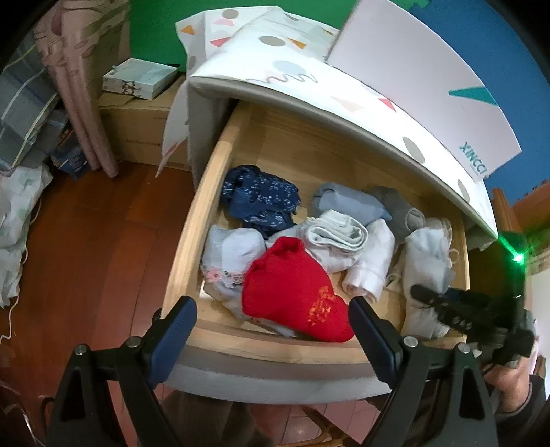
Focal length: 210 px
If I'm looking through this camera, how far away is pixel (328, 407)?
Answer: Approximately 47.1cm.
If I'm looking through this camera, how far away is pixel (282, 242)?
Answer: Approximately 17.3cm.
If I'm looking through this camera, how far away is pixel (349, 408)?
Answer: Approximately 48.1cm.
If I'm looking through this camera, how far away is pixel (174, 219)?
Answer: Approximately 52.7cm.
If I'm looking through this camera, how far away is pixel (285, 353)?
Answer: Approximately 13.9cm.
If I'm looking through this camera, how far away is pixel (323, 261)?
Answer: Approximately 20.1cm.
